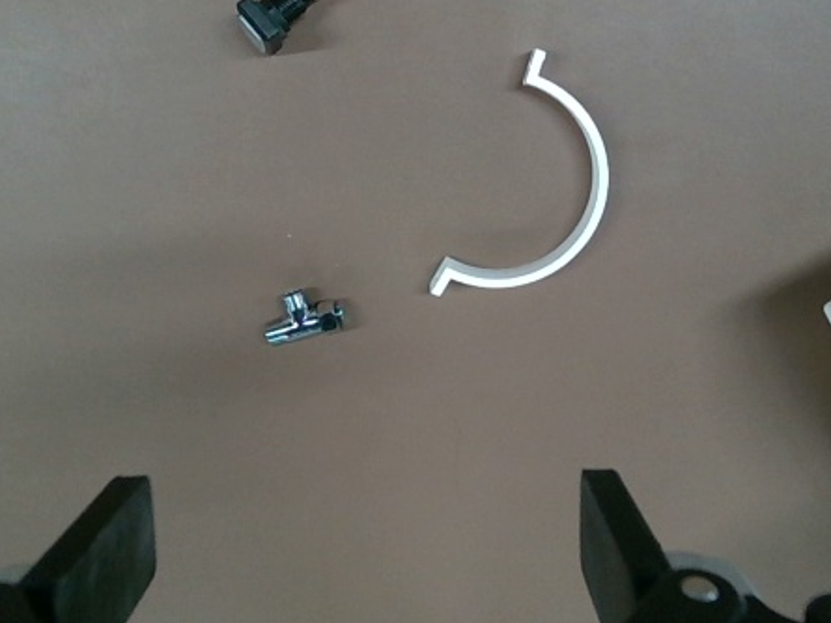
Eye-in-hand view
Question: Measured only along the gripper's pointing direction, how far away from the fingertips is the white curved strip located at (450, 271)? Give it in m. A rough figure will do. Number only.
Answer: 0.37

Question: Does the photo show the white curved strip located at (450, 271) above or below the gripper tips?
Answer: above

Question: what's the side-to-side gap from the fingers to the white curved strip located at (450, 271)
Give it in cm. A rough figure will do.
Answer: 3 right

